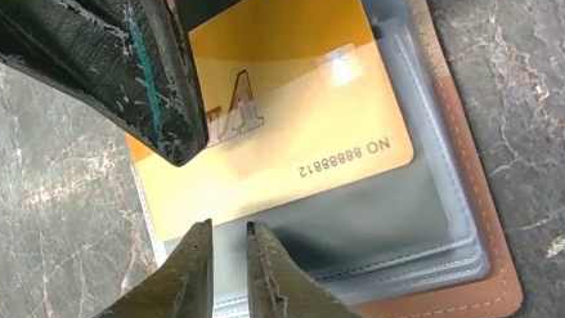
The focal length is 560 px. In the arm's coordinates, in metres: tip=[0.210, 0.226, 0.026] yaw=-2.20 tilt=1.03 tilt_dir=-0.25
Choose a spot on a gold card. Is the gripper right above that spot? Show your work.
Gold card: pixel (308, 133)
Going straight down, the gripper lands at: (242, 231)
Gap right in the picture: about 0.022 m
Gap up in the picture: about 0.026 m
Picture right, in the arm's axes = (cos(yaw), sin(yaw)) = (cos(-2.20), sin(-2.20)) = (-0.589, -0.808)
Picture up, in the arm's axes = (-sin(yaw), cos(yaw)) = (0.808, -0.589)
Move = gap right * picture right + gap up * picture up = 0.022 * (-0.589, -0.808) + 0.026 * (0.808, -0.589) = (0.008, -0.033) m
Goal = tip + move = (0.210, 0.226) + (0.008, -0.033) = (0.218, 0.193) m
Distance to move = sqrt(0.008^2 + (-0.033)^2) = 0.034 m
Lined up (within 0.02 m)? 0.034 >= 0.02, so no
